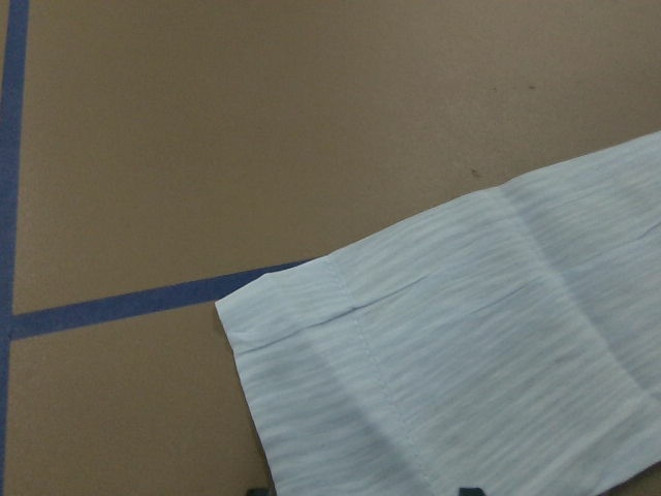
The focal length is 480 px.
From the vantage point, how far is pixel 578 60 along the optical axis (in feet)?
0.879

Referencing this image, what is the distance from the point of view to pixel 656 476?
169mm

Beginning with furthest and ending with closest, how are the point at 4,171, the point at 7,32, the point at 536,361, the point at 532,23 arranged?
1. the point at 532,23
2. the point at 7,32
3. the point at 4,171
4. the point at 536,361

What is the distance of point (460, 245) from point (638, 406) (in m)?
0.089

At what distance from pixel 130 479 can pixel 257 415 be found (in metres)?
0.045

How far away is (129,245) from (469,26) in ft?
0.720

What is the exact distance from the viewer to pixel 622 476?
165mm

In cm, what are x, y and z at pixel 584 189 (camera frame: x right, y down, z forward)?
(11.8, -2.9, 22.4)

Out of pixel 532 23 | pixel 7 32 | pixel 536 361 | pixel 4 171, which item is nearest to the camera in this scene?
pixel 536 361

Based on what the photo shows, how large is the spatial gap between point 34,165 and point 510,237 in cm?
21.0

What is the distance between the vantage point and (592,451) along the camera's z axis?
16.8 cm

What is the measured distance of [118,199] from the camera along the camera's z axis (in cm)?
20.4

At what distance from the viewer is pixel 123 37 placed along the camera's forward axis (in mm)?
251

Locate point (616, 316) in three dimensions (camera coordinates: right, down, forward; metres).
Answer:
(0.116, 0.027, 0.194)

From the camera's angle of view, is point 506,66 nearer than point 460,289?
No

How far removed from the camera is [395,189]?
0.713ft

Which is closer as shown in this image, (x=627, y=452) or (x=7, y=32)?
(x=627, y=452)

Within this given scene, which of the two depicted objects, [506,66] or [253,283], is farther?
[506,66]

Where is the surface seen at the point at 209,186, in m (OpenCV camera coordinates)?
(-0.054, -0.028, 0.211)

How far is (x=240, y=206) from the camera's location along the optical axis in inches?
8.17

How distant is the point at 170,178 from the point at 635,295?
204 millimetres

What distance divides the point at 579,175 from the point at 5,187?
0.847 feet

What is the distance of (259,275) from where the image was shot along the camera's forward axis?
0.634 ft
